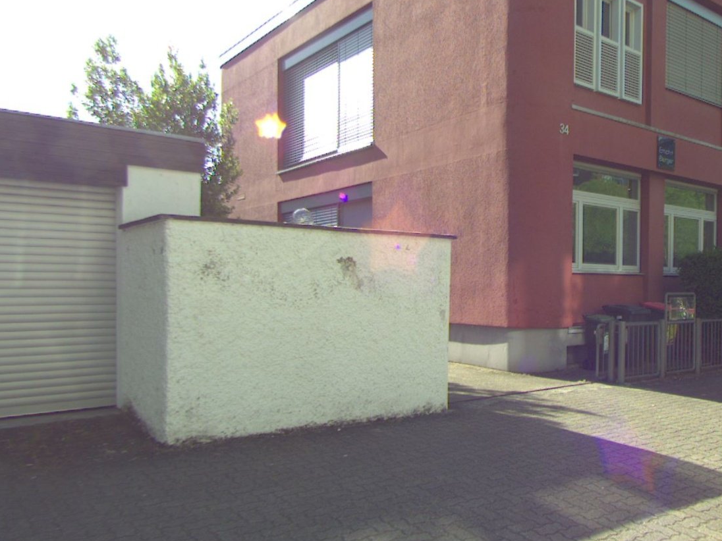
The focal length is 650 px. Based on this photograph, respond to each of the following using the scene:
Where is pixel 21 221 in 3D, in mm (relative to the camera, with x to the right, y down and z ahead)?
(-3208, -443, 6830)

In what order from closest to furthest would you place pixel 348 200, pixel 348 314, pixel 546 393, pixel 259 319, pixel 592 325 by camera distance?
pixel 259 319 < pixel 348 314 < pixel 546 393 < pixel 592 325 < pixel 348 200

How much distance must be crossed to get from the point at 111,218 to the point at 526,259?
6.15 metres

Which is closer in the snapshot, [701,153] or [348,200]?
[701,153]

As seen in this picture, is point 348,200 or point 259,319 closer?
point 259,319

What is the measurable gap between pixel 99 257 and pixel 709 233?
42.2ft

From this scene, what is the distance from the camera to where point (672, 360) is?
1030 centimetres

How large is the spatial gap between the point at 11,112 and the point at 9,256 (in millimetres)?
1289

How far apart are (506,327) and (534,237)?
1515mm

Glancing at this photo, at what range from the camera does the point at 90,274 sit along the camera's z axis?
7.12 m

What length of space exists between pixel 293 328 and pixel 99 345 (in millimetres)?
2201

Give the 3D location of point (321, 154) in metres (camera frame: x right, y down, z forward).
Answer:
(-0.91, -2.77, 16.61)

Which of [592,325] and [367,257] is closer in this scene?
[367,257]

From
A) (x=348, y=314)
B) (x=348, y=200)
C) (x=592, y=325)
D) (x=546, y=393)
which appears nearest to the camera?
(x=348, y=314)

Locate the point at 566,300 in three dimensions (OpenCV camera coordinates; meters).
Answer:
(3.46, 0.48, 10.60)

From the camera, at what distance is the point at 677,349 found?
10.1 metres

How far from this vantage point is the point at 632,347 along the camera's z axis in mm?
9723

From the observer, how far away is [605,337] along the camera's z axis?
34.5 feet

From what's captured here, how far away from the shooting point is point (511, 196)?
1061 cm

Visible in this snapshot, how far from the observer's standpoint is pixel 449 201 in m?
12.0

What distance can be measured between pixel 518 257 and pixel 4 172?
278 inches

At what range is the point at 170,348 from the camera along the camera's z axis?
576 centimetres

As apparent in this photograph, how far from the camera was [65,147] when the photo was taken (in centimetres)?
674
